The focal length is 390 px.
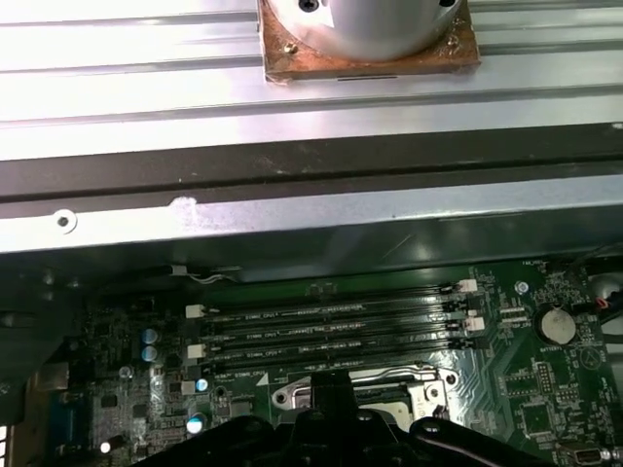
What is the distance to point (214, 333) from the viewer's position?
0.680ft

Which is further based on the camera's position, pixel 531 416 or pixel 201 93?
pixel 201 93

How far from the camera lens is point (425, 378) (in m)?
0.210

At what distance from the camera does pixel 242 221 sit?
76mm

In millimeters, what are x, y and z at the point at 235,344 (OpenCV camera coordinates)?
(-41, 59, 210)

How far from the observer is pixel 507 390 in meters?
0.214

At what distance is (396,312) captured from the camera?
219 mm

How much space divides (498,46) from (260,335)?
10.85 inches

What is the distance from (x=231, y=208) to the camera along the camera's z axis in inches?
3.00

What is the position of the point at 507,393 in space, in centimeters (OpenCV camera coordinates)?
(11.1, 8.7, 21.4)

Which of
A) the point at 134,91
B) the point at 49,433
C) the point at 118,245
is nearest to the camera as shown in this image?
the point at 118,245

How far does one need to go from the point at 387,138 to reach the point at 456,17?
266mm

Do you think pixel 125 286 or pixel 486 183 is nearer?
pixel 486 183

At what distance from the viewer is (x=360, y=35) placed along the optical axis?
0.255 m

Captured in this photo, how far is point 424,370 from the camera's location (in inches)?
8.33

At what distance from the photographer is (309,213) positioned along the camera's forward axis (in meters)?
0.077

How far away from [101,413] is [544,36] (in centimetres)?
39.5

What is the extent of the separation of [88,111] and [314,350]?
22.2 cm

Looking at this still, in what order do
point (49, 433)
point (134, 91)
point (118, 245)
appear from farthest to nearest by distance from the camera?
point (134, 91)
point (49, 433)
point (118, 245)

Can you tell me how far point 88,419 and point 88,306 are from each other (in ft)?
0.193

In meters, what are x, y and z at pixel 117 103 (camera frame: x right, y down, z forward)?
(-0.134, -0.093, 0.266)

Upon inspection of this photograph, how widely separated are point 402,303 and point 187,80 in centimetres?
21.1

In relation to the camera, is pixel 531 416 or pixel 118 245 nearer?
pixel 118 245
